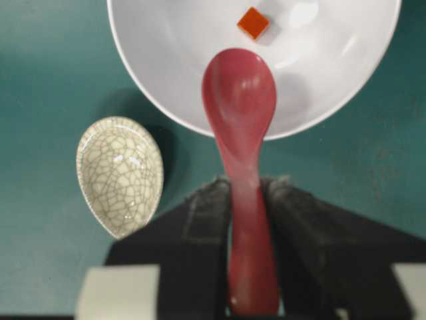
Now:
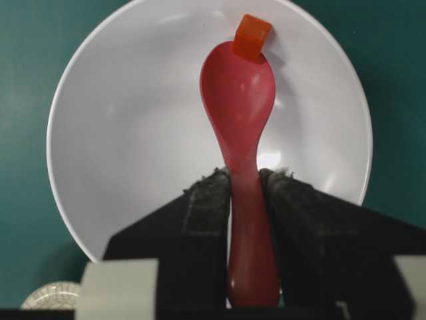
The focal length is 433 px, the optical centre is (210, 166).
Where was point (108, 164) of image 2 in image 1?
[160, 13]
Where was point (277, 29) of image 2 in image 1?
out of view
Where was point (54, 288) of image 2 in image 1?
[110, 122]
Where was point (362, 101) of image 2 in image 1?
out of view
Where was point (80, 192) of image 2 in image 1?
[134, 34]
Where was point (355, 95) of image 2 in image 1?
out of view
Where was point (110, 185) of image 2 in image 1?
[161, 32]
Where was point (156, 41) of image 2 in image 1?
out of view
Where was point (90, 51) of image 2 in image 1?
out of view
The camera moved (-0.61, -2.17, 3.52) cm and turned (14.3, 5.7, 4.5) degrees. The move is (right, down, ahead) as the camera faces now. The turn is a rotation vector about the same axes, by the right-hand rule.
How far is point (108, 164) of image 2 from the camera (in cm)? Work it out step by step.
Same point in image 1: (160, 13)
Lens distortion: small
With the camera's turn undone = (160, 13) rotated by (-14.3, -5.7, -4.5) degrees = (112, 131)
Disparity in y = 131 − 164 = -33 px
Pixels from centre = 131 − 166 = -35 px
Depth = (focal length × move down − pixels from centre × move ahead) ÷ disparity = (433 × (-2.17) − (-35) × 3.52) ÷ (-33) = (-939.61 − (-123.2)) ÷ (-33) = -816.41 ÷ (-33) = 24.7 cm
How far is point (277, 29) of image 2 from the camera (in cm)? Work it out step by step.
Same point in image 1: out of view, so can't triangulate
Estimated depth ≈ 22.6 cm
